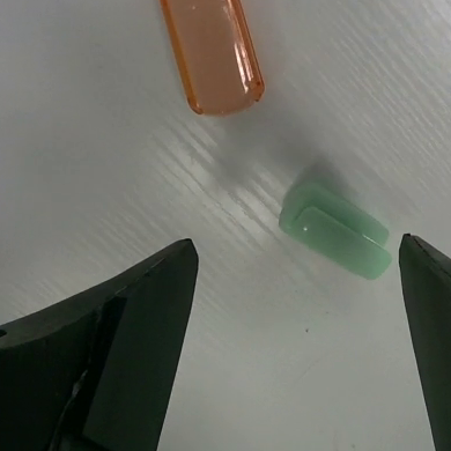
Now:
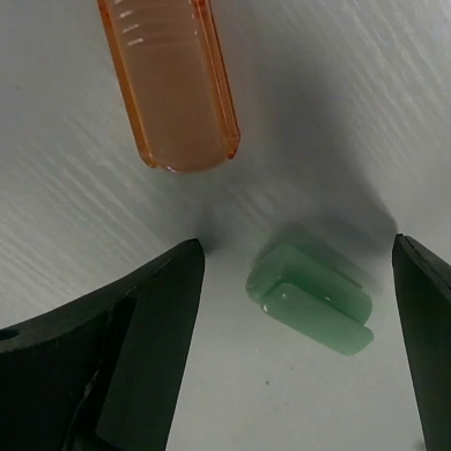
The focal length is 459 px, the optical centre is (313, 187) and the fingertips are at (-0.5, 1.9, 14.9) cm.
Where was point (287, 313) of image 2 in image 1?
[313, 236]
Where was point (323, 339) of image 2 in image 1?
[346, 264]
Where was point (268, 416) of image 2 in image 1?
[310, 370]
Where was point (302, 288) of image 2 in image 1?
[324, 213]
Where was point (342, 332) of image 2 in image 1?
[363, 254]
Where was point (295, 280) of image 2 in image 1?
[318, 207]
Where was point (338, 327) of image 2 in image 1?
[359, 249]
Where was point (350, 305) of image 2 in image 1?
[369, 231]
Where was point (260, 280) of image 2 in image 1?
[288, 210]
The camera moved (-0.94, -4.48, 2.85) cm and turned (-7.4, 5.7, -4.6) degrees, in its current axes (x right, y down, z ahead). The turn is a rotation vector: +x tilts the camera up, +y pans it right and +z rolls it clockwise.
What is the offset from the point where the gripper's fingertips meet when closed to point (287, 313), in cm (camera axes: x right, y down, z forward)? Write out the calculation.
Same point in image 1: (313, 236)
Lens distortion: small
With the camera's turn undone = (313, 236) rotated by (7.4, -5.7, 4.6) degrees = (266, 175)
Shift in y = 175 − 313 = -138 px
Pixels from centre = 175 − 187 = -12 px
Depth = (focal length × move down − pixels from centre × move ahead) / shift = (459 × (-4.48) − (-12) × 2.85) / (-138) = (-2056.32 − (-34.2)) / (-138) = -2022.12 / (-138) = 14.7 cm
Right of the camera = (x − centre x) × depth / focal length = (287 − 313) × 14.7 / 459 = -0.8 cm
Down from the camera = (y − centre y) × depth / focal length = (313 − 187) × 14.7 / 459 = 4.0 cm
Offset = (right, down, depth) − fingertips = (-0.8, 4.0, 14.7) − (-0.5, 1.9, 14.9) = (-0.3, 2.1, -0.2) cm
Would the fingertips close on that exact spot? maybe
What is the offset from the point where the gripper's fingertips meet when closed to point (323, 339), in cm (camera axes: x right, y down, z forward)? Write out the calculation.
Same point in image 1: (346, 264)
Lens distortion: small
With the camera's turn undone = (346, 264) rotated by (7.4, -5.7, 4.6) degrees = (296, 204)
Shift in y = 204 − 339 = -135 px
Pixels from centre = 204 − 187 = 17 px
Depth = (focal length × move down − pixels from centre × move ahead) / shift = (459 × (-4.48) − 17 × 2.85) / (-135) = (-2056.32 − 48.45) / (-135) = -2104.77 / (-135) = 15.6 cm
Right of the camera = (x − centre x) × depth / focal length = (323 − 313) × 15.6 / 459 = 0.3 cm
Down from the camera = (y − centre y) × depth / focal length = (339 − 187) × 15.6 / 459 = 5.2 cm
Offset = (right, down, depth) − fingertips = (0.3, 5.2, 15.6) − (-0.5, 1.9, 14.9) = (0.8, 3.3, 0.7) cm
Would the fingertips close on that exact spot? no
